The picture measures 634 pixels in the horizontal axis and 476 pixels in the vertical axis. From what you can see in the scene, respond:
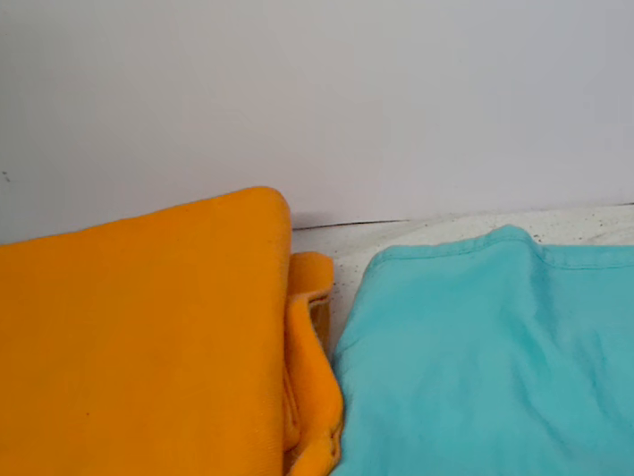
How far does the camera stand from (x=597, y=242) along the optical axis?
1.291ft

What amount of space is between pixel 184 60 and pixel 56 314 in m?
0.181

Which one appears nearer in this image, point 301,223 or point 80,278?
point 80,278

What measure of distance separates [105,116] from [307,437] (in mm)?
311

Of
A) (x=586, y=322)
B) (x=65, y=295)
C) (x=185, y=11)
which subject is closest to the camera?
(x=586, y=322)

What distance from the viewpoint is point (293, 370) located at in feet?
0.971

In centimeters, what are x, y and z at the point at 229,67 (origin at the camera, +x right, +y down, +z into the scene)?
(-5.0, -10.3, 46.7)

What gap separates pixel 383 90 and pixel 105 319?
221mm

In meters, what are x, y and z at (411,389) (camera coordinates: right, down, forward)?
(0.042, 0.064, 0.270)

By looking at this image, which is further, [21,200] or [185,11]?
[21,200]

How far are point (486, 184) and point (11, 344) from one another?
303 mm

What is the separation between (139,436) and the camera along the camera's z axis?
0.902 feet

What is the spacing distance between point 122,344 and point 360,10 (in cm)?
24.2

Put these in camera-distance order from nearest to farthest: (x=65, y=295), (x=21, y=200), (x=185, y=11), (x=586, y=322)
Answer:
1. (x=586, y=322)
2. (x=65, y=295)
3. (x=185, y=11)
4. (x=21, y=200)

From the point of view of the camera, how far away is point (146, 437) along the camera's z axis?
0.896 ft

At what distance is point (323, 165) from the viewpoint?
0.478m

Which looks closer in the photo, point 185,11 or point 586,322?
point 586,322

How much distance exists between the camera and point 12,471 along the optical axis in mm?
286

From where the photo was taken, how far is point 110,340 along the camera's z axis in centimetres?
34.5

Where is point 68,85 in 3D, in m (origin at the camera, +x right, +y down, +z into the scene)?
(-0.153, -0.089, 0.500)

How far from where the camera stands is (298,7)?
0.439 meters

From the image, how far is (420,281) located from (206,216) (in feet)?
0.492

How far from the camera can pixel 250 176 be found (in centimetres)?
49.6
